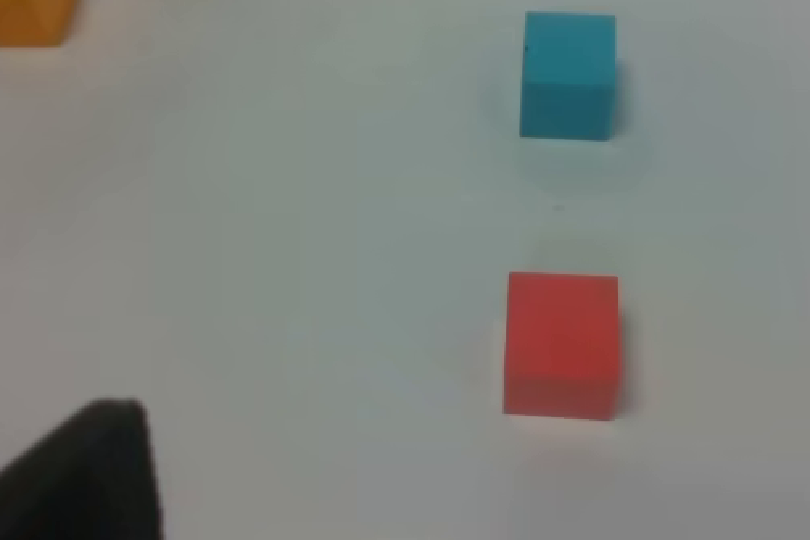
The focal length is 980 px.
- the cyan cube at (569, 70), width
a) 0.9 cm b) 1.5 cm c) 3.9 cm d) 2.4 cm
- c) 3.9 cm
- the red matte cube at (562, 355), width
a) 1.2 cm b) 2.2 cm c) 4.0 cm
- c) 4.0 cm
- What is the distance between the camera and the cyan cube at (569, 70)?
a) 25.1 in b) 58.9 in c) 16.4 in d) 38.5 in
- c) 16.4 in
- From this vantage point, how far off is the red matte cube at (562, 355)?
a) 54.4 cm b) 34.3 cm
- b) 34.3 cm
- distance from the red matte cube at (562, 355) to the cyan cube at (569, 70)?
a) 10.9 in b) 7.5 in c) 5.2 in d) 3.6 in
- c) 5.2 in
